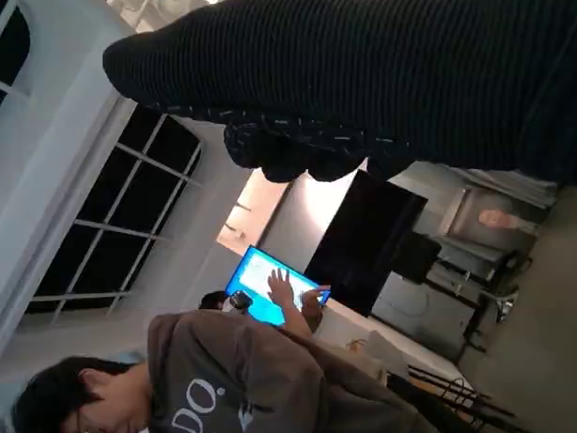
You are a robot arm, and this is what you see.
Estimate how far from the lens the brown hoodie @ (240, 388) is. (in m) 0.612 m or so.
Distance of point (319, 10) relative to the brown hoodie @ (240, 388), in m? About 0.637 m.
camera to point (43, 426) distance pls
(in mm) The camera is 593 mm from point (43, 426).
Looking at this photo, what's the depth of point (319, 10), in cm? Roughly 6.5 cm from the viewpoint.
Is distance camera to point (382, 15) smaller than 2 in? no
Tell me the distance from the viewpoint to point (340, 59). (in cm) Around 6.3 cm.
